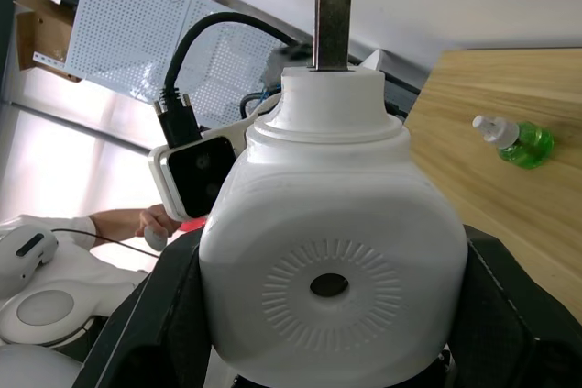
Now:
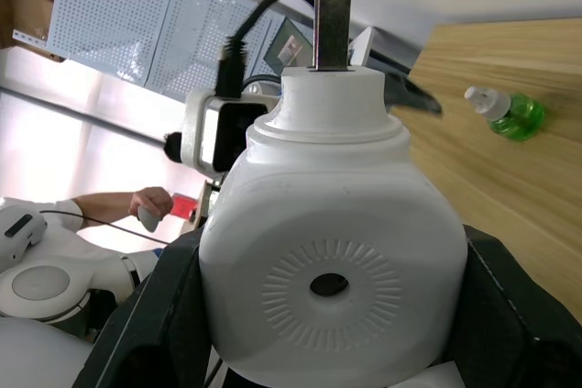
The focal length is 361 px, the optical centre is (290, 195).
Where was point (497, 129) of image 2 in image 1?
[506, 157]
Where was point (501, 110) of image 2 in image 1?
[510, 138]
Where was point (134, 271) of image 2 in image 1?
hidden
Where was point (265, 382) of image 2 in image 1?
on the gripper
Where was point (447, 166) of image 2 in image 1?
[456, 192]
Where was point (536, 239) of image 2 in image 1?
[547, 270]
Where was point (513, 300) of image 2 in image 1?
on the gripper
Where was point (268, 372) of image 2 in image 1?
on the gripper
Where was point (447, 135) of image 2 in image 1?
[456, 160]
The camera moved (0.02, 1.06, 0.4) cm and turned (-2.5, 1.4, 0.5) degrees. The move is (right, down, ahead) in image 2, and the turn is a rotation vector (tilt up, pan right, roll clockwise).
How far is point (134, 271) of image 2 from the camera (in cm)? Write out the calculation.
Same point in image 1: hidden, so can't triangulate
Depth ≈ 37.7 cm
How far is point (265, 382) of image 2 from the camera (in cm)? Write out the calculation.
Same point in image 1: it moves with the camera, so can't triangulate
Depth ≈ 8.5 cm
